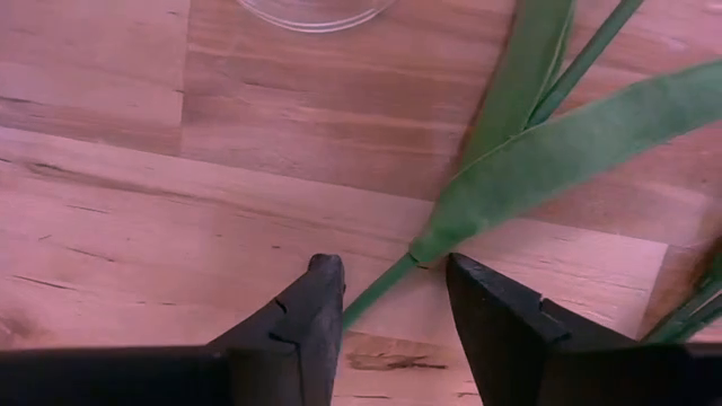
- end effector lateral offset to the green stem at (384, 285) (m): left: 0.007
